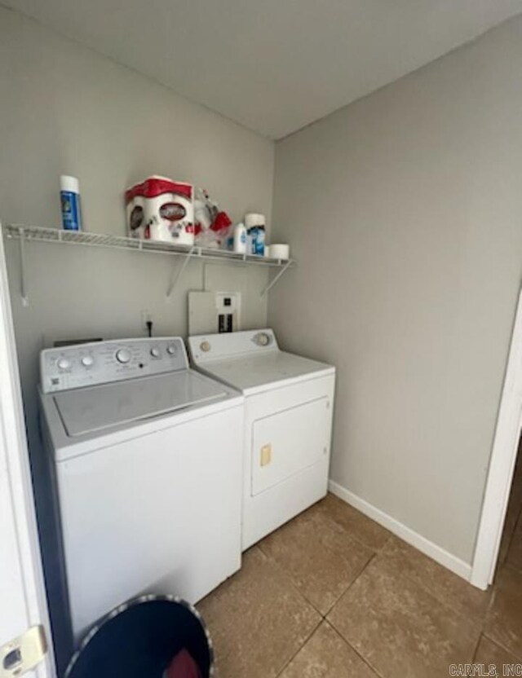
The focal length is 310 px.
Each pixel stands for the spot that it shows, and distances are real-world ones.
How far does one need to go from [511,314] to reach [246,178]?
5.74ft

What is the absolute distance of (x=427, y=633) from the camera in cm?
126

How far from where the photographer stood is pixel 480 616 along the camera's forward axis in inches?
52.2

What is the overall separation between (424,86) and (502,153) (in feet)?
1.74

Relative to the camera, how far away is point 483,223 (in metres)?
1.34

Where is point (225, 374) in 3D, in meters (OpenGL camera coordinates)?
(-0.19, -0.19, -1.63)

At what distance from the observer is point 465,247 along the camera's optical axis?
1395 millimetres

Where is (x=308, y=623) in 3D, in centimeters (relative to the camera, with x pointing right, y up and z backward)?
(20, -119, -129)

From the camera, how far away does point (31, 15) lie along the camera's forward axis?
1280 mm

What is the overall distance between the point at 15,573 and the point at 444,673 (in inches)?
60.3

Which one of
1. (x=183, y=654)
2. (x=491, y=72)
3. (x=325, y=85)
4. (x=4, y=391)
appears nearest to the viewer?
(x=4, y=391)

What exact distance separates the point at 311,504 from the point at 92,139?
2.37 metres

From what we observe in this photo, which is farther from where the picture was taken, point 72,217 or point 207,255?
point 207,255

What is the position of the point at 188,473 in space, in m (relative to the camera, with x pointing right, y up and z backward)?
(-0.28, -0.52, -1.20)

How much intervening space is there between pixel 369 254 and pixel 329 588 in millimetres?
1703

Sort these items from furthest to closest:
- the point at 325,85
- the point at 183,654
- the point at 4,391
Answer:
the point at 325,85
the point at 183,654
the point at 4,391

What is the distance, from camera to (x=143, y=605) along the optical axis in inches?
41.5

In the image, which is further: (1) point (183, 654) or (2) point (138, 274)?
(2) point (138, 274)

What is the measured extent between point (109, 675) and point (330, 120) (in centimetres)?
275

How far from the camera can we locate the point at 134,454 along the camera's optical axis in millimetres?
1052

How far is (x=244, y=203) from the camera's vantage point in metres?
2.16

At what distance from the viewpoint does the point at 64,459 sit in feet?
3.00

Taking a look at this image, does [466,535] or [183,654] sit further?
[466,535]
